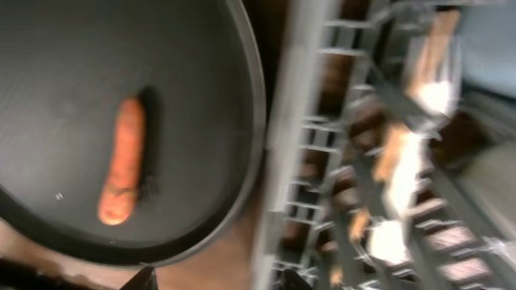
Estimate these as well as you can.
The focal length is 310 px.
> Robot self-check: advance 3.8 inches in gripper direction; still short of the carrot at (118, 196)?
yes
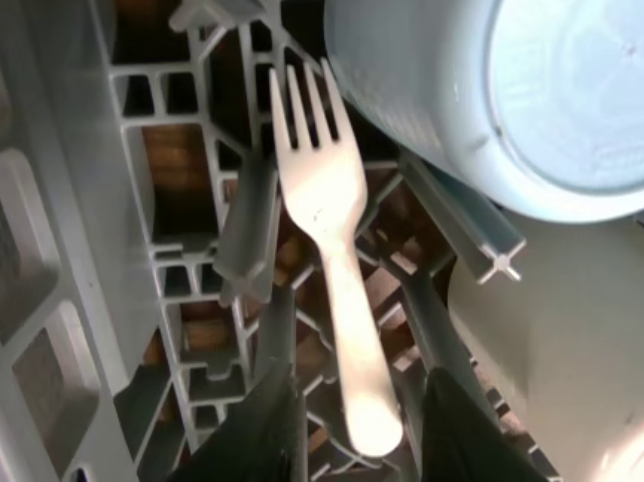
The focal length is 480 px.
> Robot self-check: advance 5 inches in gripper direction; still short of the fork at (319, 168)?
no
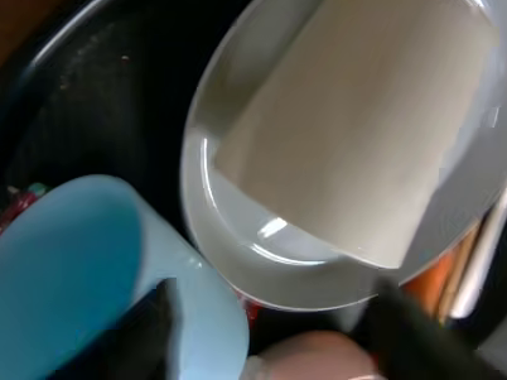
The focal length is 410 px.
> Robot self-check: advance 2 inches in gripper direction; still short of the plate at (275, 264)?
yes
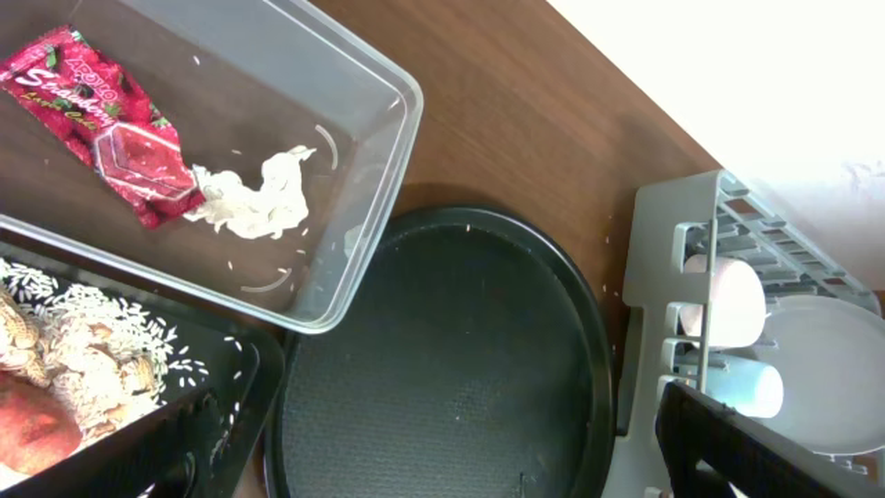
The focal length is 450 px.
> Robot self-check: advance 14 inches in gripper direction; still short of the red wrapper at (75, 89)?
no
